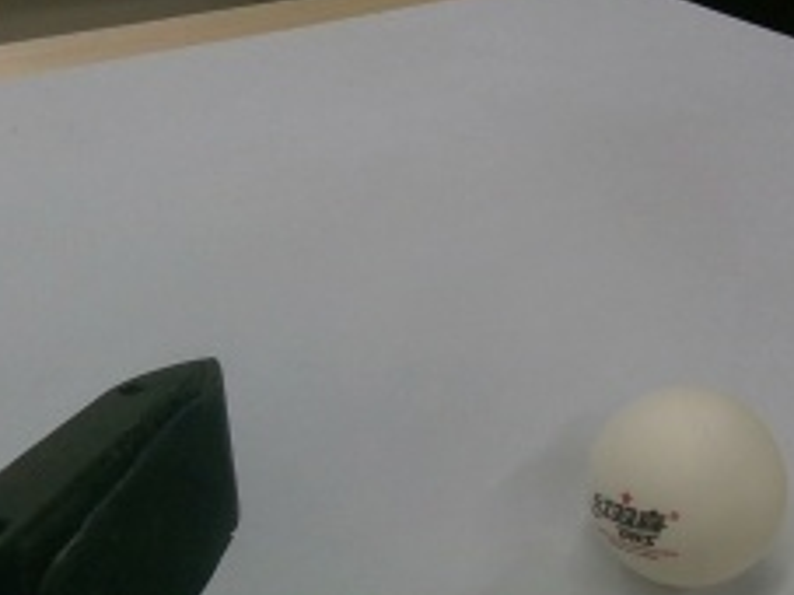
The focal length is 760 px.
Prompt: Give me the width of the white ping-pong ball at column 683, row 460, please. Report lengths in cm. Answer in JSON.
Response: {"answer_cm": 4}

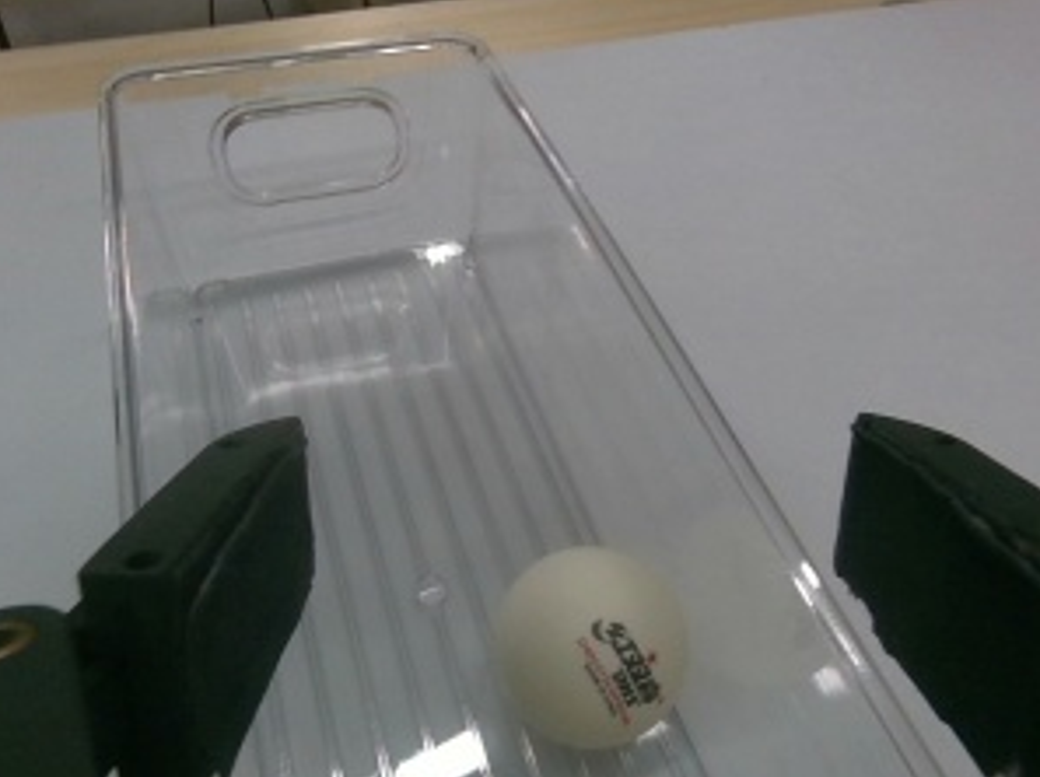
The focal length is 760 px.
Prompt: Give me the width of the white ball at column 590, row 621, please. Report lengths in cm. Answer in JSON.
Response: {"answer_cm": 4}

